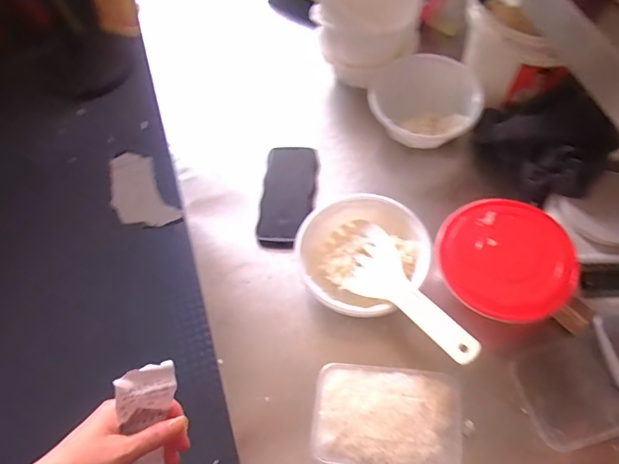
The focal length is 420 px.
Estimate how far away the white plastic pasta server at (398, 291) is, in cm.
48.7
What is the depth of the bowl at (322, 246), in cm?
55.6
